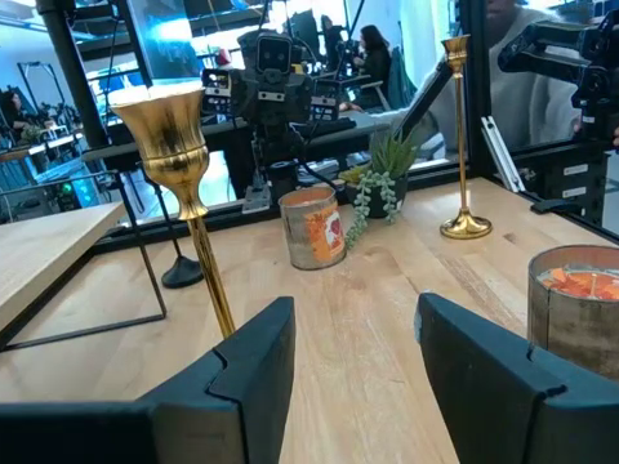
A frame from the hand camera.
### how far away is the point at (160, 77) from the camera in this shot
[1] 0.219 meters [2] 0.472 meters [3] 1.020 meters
3

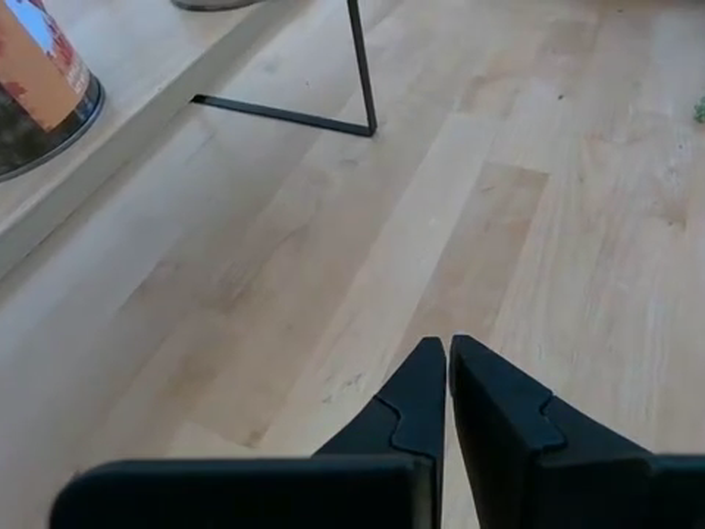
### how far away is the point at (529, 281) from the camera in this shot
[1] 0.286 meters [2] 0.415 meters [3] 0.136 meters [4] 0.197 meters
1

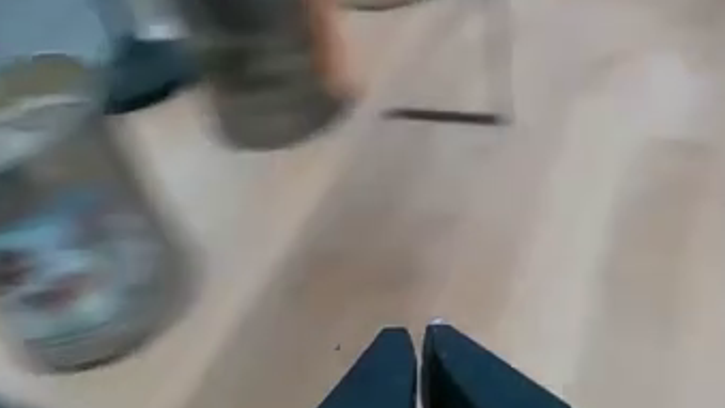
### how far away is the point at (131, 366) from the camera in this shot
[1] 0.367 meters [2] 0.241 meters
2

